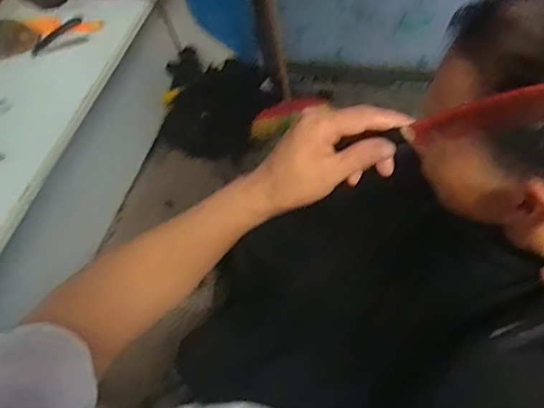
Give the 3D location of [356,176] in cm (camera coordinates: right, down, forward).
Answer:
(6.9, -2.3, 36.0)

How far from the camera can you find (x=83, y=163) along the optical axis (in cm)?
177.1

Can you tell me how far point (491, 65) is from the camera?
0.33 meters

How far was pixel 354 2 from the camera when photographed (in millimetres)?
1573

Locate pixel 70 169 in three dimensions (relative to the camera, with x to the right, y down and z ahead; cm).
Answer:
(-72.2, -12.6, 175.9)

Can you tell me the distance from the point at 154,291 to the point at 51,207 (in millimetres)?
1576

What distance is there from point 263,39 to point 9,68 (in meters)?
0.96

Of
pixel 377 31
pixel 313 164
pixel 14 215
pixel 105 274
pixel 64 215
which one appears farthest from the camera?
pixel 64 215

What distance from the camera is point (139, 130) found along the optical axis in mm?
1845

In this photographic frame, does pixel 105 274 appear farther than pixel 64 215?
No

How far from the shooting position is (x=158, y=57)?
173.2cm

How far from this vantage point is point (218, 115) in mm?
1935

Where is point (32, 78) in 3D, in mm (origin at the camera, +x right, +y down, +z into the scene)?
(-463, -247, 956)

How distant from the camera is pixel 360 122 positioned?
326mm

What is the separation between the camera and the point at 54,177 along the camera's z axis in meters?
1.75

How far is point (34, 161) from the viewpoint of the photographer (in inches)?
35.35

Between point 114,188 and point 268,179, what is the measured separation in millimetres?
1665

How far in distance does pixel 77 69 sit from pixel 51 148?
0.19 meters

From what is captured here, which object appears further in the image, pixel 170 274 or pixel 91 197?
pixel 91 197

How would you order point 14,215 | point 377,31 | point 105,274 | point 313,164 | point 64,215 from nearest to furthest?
point 313,164 → point 105,274 → point 14,215 → point 377,31 → point 64,215

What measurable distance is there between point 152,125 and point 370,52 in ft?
2.92

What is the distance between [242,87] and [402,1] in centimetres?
71.0

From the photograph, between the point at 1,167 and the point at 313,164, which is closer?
the point at 313,164
